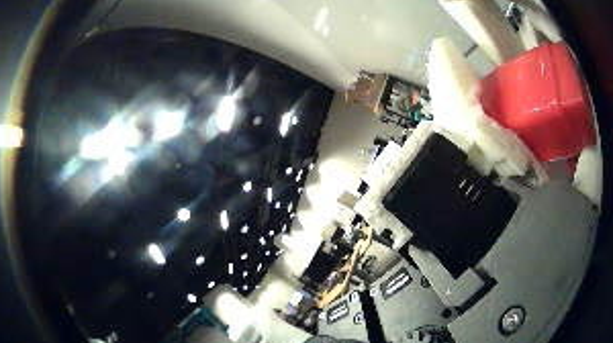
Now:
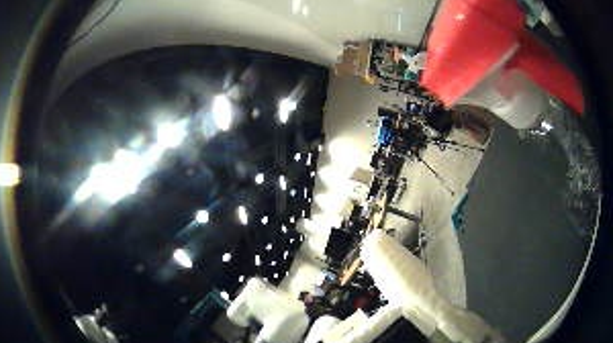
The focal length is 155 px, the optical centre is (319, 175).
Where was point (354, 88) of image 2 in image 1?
[356, 115]
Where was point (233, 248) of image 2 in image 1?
[208, 251]
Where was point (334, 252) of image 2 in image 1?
[315, 272]
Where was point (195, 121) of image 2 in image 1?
[194, 115]
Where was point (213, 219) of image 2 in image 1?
[195, 219]
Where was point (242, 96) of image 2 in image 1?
[245, 100]
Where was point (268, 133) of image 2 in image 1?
[266, 142]
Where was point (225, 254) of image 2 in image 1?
[200, 256]
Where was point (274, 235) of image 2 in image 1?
[251, 246]
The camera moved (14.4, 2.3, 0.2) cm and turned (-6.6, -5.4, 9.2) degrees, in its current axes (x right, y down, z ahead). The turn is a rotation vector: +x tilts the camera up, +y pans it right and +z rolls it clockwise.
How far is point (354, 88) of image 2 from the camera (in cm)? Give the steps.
In image 1: (356, 115)
Lens distortion: too large to triangulate
Depth by eye ~ 543.2 cm
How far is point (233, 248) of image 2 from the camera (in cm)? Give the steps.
In image 1: (208, 251)
Lens distortion: too large to triangulate
Depth by eye ~ 433.1 cm
